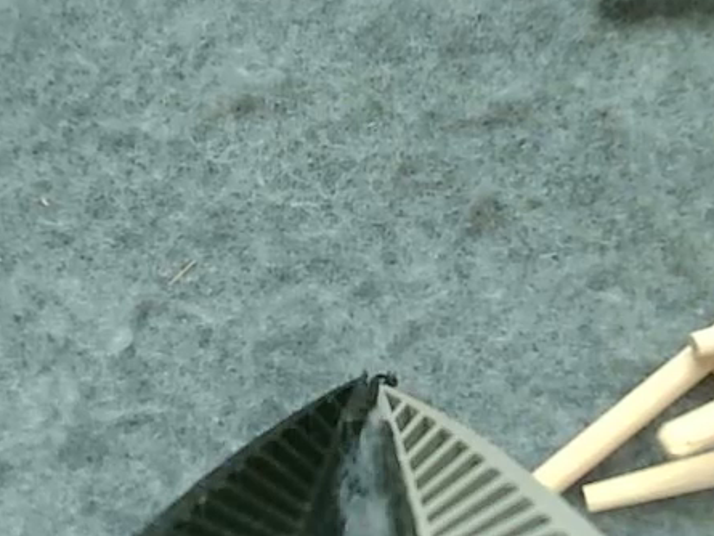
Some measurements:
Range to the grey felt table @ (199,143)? 5.6 inches
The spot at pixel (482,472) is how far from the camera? 3.9 inches
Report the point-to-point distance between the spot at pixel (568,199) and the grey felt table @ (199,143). 2.8 inches
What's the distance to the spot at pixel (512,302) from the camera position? 5.0 inches
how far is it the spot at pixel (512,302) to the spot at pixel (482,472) 1.5 inches
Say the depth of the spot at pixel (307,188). 5.4 inches
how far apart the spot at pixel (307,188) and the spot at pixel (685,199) 2.7 inches
